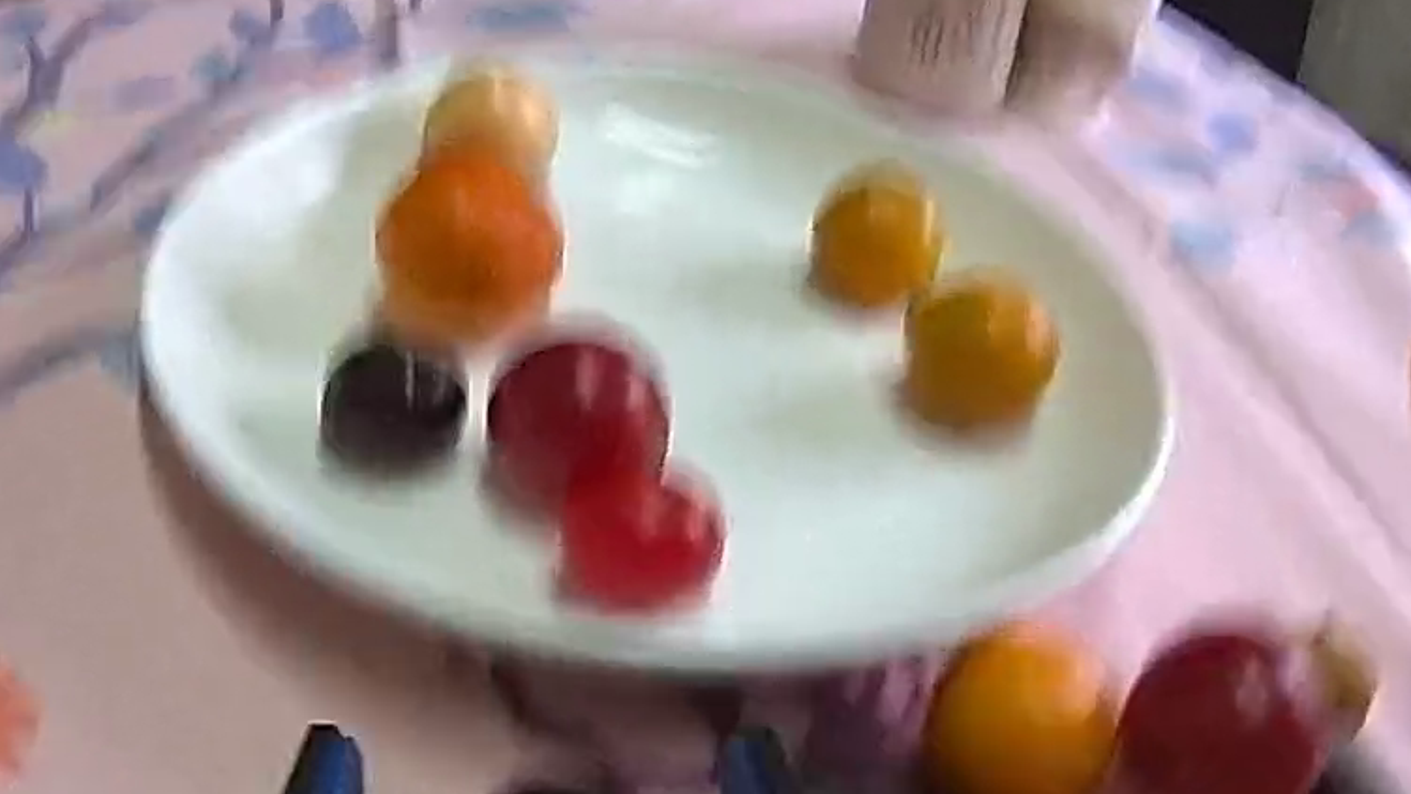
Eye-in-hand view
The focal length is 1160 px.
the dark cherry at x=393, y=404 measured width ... 31 millimeters
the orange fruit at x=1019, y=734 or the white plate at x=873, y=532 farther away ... the white plate
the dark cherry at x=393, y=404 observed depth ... 245 millimeters
